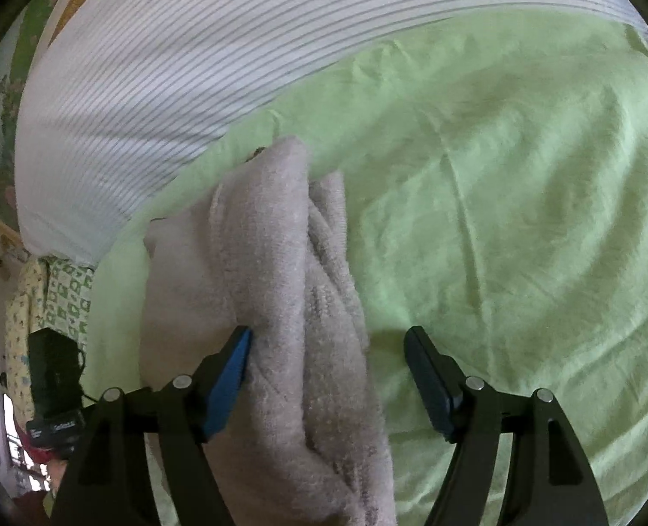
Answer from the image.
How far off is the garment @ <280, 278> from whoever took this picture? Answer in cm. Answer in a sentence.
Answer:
The garment @ <280, 278> lies at roughly 11.9 cm from the camera.
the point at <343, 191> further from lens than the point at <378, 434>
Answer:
yes
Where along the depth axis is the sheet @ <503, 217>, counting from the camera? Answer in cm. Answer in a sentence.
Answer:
In this image, the depth of the sheet @ <503, 217> is roughly 11.4 cm.
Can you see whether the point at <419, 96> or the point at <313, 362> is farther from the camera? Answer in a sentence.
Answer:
Between the point at <419, 96> and the point at <313, 362>, the more distant from the lens is the point at <419, 96>.
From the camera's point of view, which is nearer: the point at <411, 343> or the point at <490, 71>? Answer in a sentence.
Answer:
In the comparison between the point at <411, 343> and the point at <490, 71>, the closer to the camera is the point at <411, 343>.
